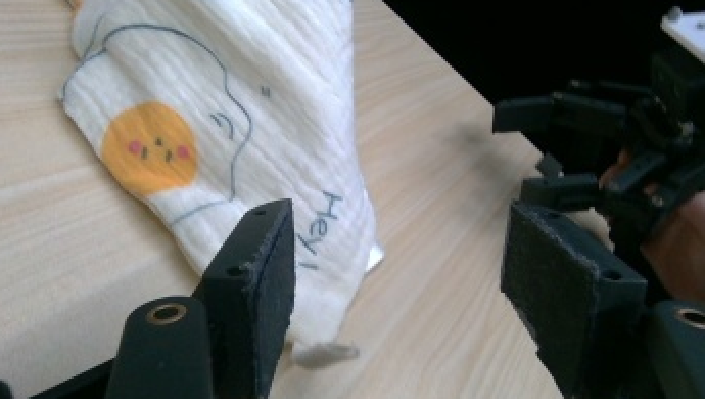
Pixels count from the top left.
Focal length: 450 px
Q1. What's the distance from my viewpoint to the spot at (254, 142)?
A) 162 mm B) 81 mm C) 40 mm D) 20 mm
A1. A)

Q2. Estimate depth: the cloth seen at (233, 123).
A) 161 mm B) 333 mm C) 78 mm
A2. A)

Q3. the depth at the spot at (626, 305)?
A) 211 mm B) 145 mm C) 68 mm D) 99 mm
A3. C)

